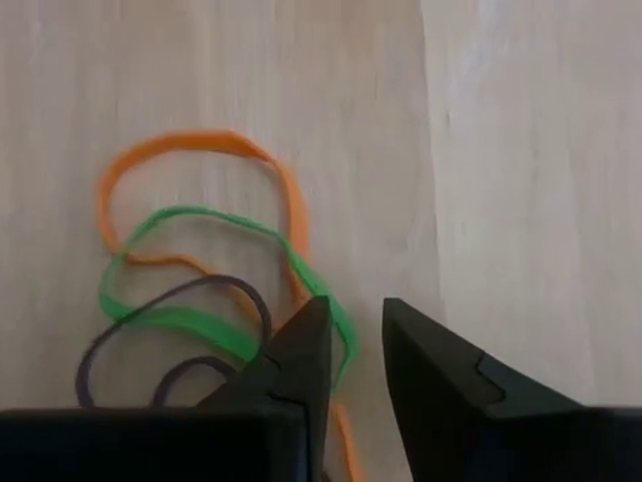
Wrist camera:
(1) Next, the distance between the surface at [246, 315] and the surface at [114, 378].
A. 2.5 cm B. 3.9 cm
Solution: B
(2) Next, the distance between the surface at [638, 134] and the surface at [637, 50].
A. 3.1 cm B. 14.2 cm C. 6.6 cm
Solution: A
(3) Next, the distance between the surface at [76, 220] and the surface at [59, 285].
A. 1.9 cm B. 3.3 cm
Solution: A
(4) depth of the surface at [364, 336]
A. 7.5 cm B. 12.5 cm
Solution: B
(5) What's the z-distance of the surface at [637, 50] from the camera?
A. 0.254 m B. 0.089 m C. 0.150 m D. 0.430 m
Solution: C
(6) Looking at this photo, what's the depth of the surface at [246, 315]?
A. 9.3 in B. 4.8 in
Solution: B
